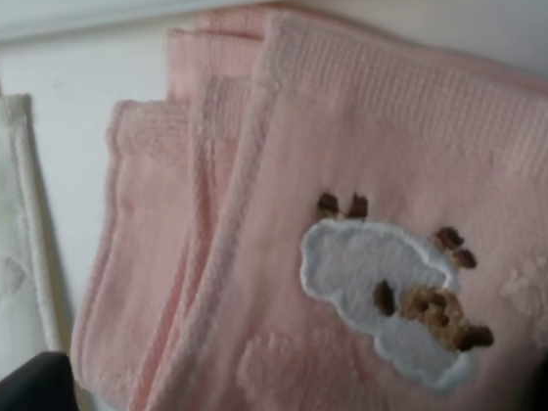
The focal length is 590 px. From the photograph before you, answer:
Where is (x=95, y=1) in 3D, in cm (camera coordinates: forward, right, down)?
(19.0, -5.6, -6.3)

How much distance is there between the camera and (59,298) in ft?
0.738

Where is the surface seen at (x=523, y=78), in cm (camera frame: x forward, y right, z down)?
(13.3, 5.5, -2.8)

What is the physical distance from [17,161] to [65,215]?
0.027 meters

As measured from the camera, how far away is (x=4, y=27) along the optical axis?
0.695 feet

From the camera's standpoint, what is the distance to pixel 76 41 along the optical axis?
0.199 meters

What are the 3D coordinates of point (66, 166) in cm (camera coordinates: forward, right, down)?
(21.3, -7.3, -1.3)

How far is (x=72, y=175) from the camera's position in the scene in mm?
212

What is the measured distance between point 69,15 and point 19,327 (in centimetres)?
12.0

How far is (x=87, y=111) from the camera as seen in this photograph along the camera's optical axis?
0.203 metres

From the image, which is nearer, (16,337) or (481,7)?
(481,7)

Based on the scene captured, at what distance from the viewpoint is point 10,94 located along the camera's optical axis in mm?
218

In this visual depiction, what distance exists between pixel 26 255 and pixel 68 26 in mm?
86

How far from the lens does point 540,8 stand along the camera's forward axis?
0.429ft

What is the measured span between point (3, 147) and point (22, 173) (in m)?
0.013

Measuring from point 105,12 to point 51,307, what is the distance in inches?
4.31

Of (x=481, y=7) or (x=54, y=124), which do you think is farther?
(x=54, y=124)

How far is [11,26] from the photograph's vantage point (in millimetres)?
210

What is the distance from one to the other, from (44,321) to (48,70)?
0.093m

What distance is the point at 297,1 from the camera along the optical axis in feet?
0.512

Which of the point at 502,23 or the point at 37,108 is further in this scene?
the point at 37,108
